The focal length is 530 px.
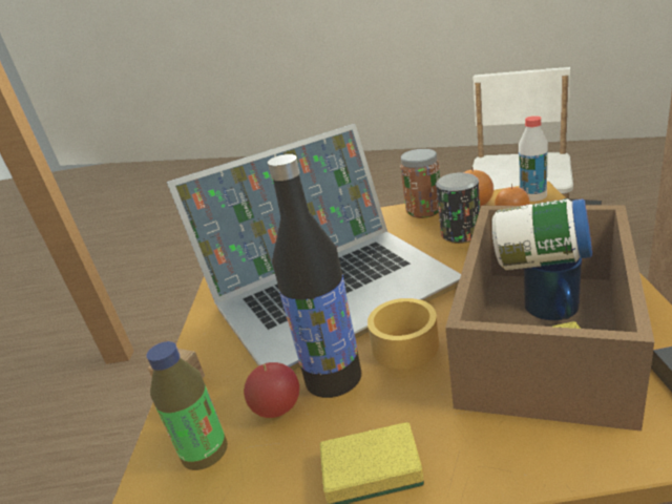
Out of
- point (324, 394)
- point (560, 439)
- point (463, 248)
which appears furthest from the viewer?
point (463, 248)

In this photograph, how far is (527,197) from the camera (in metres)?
0.96

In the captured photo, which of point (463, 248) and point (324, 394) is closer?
point (324, 394)

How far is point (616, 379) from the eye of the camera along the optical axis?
0.52 meters

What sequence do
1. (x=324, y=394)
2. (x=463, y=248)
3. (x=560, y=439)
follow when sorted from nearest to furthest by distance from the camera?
(x=560, y=439), (x=324, y=394), (x=463, y=248)

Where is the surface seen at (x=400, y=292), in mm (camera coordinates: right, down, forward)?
(101, 63, 826)

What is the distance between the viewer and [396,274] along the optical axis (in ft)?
2.87

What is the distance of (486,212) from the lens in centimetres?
77.4

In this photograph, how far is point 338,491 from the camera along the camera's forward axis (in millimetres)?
525

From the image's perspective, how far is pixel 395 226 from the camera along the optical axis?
1.05 meters

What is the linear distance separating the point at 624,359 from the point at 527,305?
0.770 feet

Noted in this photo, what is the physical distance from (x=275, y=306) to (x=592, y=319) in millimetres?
470

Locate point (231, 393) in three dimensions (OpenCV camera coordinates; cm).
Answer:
(-13.6, 18.5, 71.5)

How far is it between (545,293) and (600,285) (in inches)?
5.05

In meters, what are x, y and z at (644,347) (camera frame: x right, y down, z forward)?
(0.294, 0.091, 0.488)

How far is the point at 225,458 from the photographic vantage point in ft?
2.03

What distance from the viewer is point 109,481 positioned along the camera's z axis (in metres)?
1.84

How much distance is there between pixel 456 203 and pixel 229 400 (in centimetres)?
48.6

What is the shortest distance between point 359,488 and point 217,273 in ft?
1.54

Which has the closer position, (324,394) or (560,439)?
(560,439)

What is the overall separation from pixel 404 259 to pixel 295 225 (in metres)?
0.37

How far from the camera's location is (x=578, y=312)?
718mm
